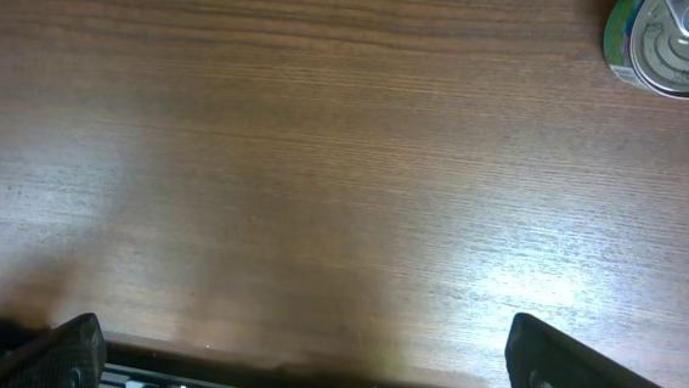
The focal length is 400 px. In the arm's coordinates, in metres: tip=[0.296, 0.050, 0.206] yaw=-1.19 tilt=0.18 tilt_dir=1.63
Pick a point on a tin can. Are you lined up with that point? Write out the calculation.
Tin can: pixel (653, 27)
Where the gripper would land: (358, 131)
Offset right in the image: about 0.157 m
Offset up in the image: about 0.073 m
Image right, in the arm's axes = (cos(yaw), sin(yaw)) = (cos(-1.19), sin(-1.19)) = (0.372, -0.928)
Image up, in the arm's axes = (-sin(yaw), cos(yaw)) = (0.928, 0.372)
Move = offset right * image right + offset up * image up = 0.157 * (0.372, -0.928) + 0.073 * (0.928, 0.372) = (0.126, -0.119) m
New position = tip + move = (0.296, 0.050) + (0.126, -0.119) = (0.422, -0.069) m
Length of the move = sqrt(0.126^2 + (-0.119)^2) = 0.173 m
Lined up (within 0.02 m)? 0.173 >= 0.02, so no
